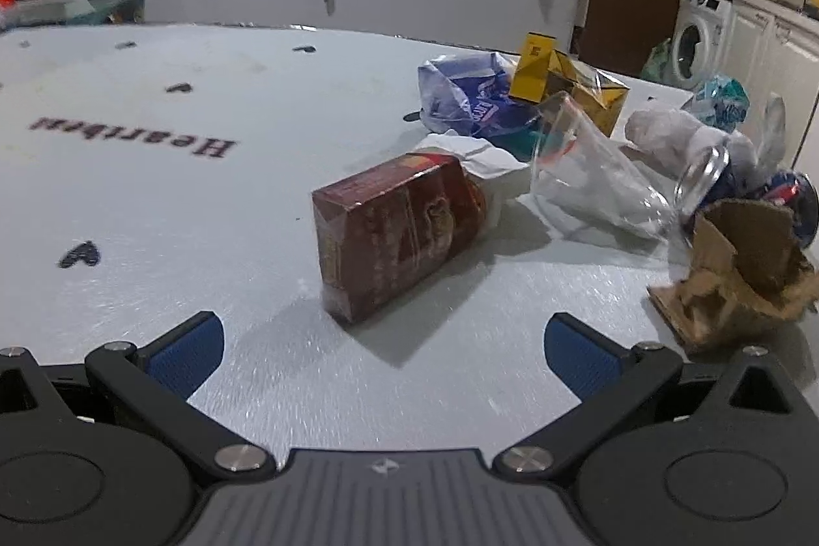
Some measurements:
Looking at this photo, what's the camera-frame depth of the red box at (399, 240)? About 21.6 cm.
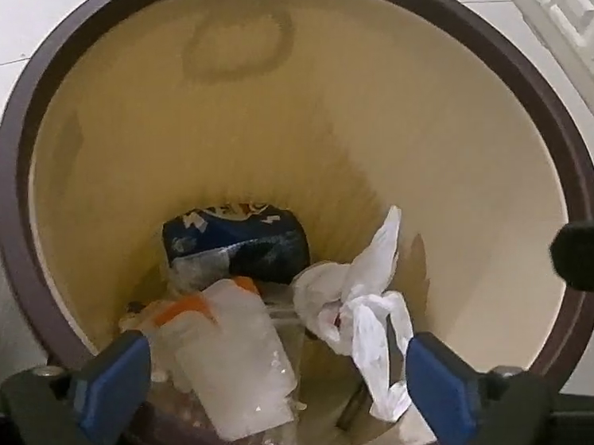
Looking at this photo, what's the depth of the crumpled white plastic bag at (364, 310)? About 32.6 cm.
